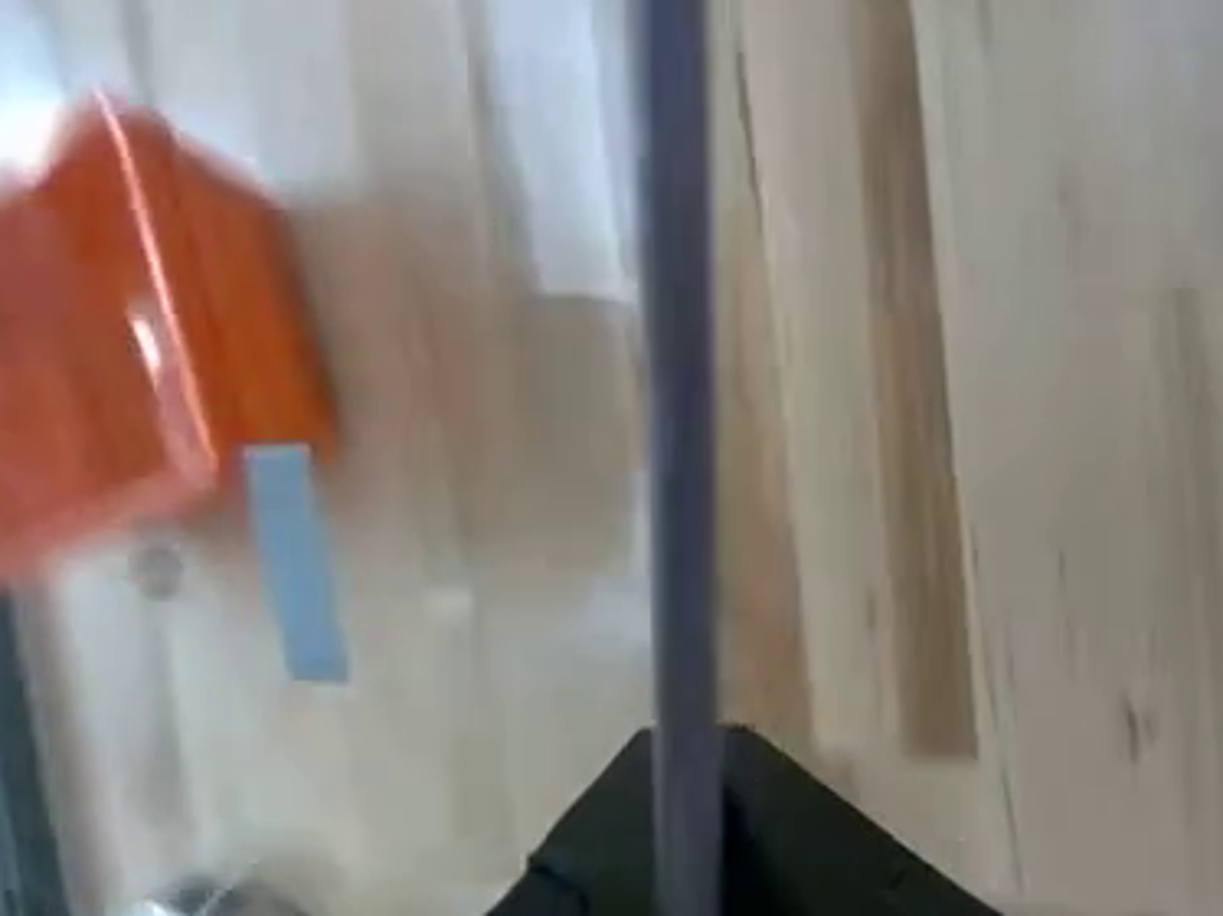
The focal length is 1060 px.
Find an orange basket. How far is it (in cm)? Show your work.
Pixel: (86, 312)
Edge pixels: (18, 191), (155, 516)
Span in the image = √((155 − 18)² + (516 − 191)²) = 353 px
True span ≈ 12.5 cm
Distance from the camera = focal length × true span / span in the image = 1060 × 12.5 / 353 = 37.5 cm
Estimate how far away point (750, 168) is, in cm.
28.9
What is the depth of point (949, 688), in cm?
28.6
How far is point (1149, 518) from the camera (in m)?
0.257
